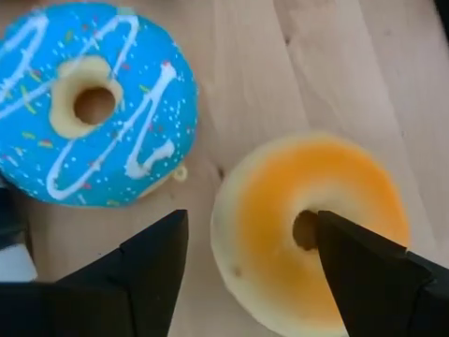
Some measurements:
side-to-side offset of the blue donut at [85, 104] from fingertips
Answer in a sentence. For the fingers to line up with the blue donut at [85, 104], the hand should shift 7.2 centimetres to the left.
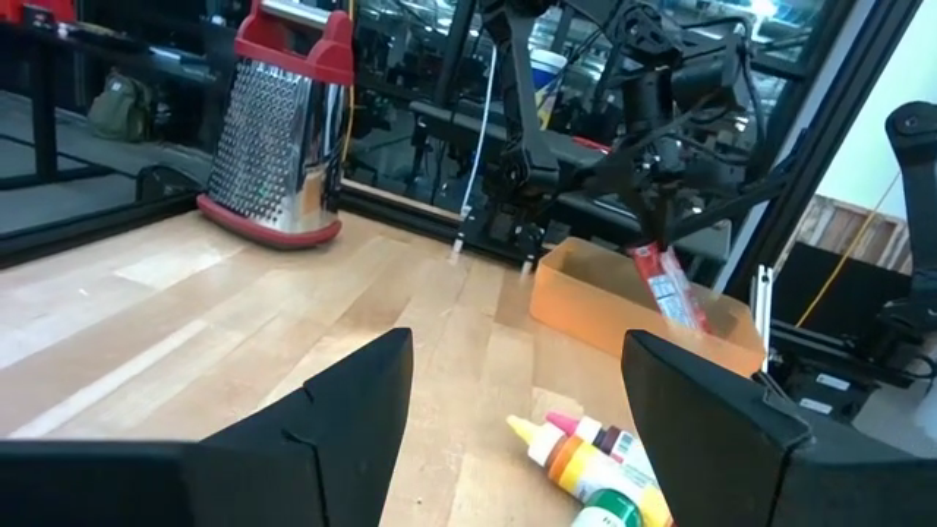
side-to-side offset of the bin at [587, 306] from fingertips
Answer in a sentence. For the fingers to line up with the bin at [587, 306], the hand should shift 11.8 centimetres to the right.
